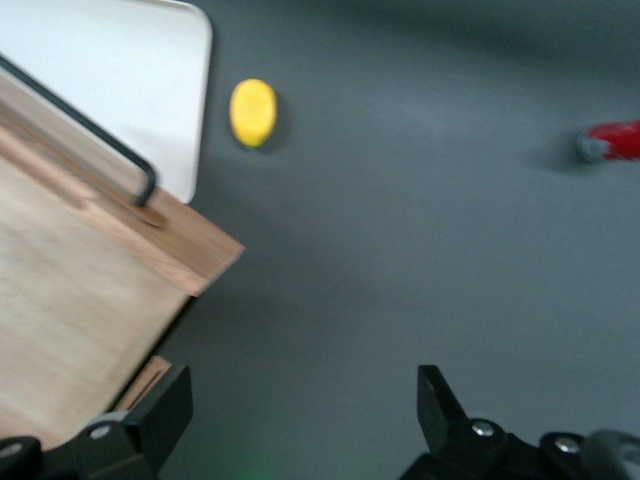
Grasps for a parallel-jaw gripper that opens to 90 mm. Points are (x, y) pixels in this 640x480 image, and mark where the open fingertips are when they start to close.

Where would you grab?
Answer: [[229, 114], [282, 116]]

